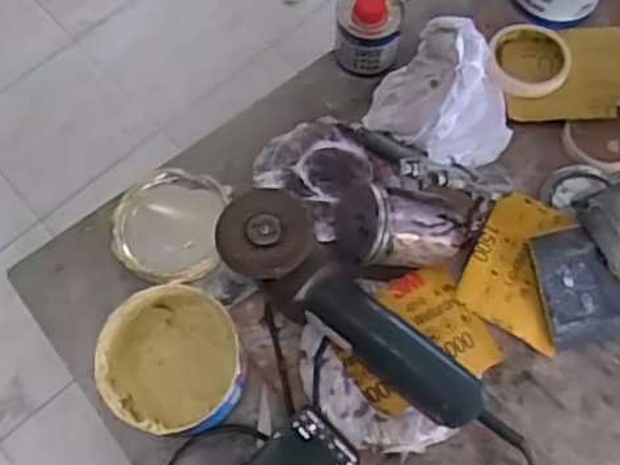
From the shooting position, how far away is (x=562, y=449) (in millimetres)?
717

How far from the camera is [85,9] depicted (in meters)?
1.64

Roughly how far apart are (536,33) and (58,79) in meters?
1.05

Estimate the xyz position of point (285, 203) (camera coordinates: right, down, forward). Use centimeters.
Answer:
(-2.4, -2.7, 71.6)

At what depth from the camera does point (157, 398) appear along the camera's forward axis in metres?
0.71

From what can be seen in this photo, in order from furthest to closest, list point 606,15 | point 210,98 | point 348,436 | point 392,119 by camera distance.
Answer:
point 210,98 > point 606,15 > point 392,119 > point 348,436

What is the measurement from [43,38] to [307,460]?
4.062ft

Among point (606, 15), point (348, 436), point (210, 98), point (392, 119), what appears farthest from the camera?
point (210, 98)

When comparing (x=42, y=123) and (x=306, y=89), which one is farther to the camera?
(x=42, y=123)

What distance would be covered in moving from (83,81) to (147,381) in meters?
1.01

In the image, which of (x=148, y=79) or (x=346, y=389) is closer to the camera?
(x=346, y=389)

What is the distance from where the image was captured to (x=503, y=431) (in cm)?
64.7

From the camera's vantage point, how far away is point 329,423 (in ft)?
2.32

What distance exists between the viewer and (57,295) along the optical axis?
0.77 meters

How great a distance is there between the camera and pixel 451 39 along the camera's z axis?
0.75 m

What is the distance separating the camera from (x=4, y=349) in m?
1.33

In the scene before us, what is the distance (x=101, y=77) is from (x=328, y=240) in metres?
0.99

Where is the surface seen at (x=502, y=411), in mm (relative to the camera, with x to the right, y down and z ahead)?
(184, 171, 732)

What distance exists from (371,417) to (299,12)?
1072 millimetres

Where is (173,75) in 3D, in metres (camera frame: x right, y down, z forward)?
(-0.282, -0.326, 1.551)

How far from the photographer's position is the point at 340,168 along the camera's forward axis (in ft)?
2.63

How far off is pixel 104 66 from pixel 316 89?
87.5 centimetres

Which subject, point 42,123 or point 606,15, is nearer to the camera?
point 606,15
